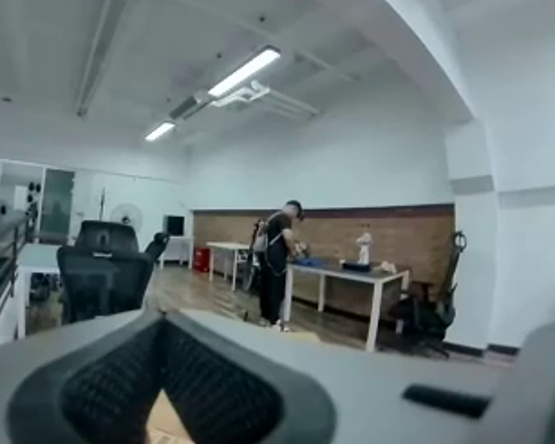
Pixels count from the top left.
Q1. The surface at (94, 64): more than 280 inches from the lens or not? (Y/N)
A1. N

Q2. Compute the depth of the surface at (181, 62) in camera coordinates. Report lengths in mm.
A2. 3202 millimetres

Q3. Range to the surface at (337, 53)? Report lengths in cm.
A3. 306.9 centimetres

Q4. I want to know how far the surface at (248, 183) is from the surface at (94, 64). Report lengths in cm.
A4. 324.5 centimetres

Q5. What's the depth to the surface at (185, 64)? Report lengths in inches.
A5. 128.6 inches

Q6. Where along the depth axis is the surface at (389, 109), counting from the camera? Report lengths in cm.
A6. 325.4 centimetres

